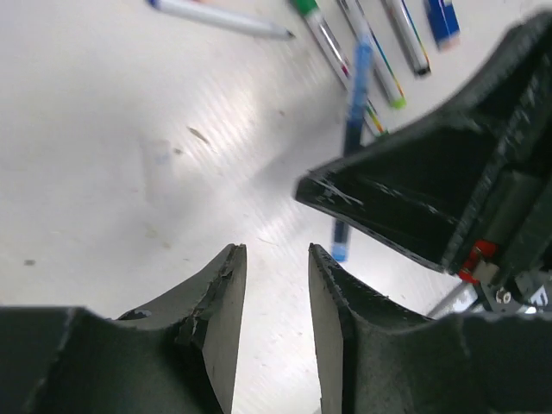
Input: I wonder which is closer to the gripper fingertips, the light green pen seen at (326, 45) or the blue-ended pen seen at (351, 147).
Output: the blue-ended pen
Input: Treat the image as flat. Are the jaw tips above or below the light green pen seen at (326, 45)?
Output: below
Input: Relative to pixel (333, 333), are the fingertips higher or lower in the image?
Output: higher
